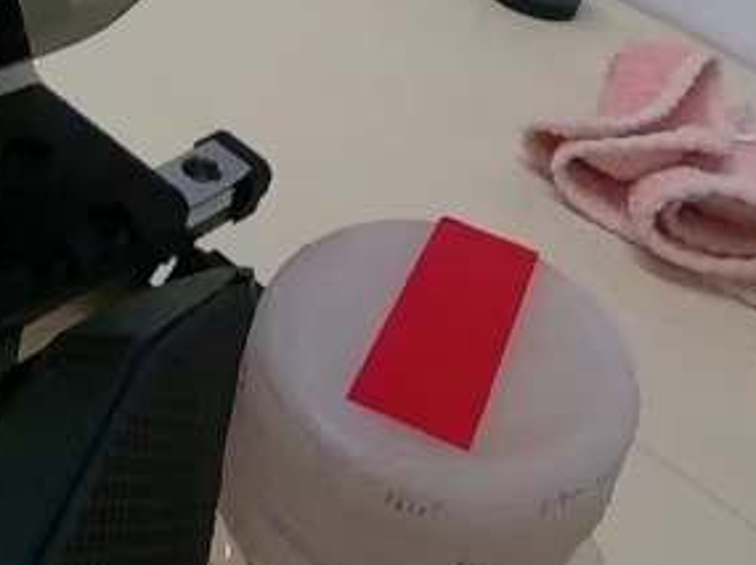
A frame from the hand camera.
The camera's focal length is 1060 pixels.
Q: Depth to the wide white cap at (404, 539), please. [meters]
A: Estimated at 0.094 m.
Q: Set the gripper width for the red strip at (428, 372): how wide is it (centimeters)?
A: Close to 1.1 cm.
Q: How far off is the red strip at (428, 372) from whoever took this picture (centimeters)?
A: Close to 9.8 cm.
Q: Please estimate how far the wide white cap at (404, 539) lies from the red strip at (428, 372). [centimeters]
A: Somewhere around 1.5 cm.
